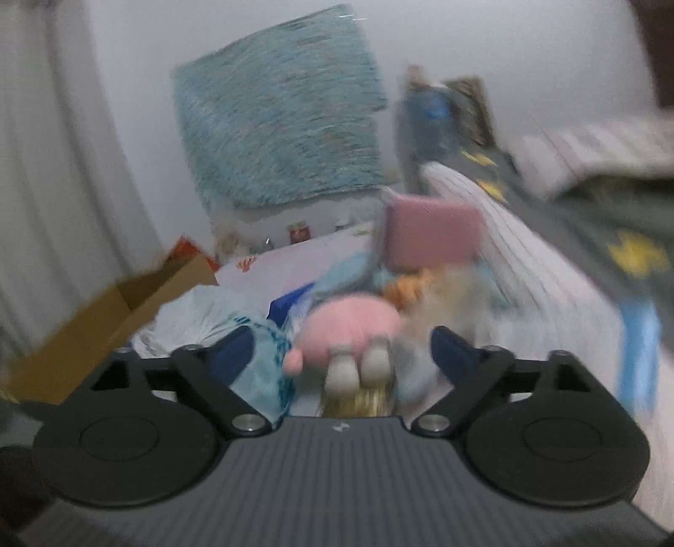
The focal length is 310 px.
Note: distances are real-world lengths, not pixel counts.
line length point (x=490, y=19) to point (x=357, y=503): 213 cm
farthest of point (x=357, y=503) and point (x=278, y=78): point (x=278, y=78)
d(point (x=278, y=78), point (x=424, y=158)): 100 cm
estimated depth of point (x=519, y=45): 129 cm
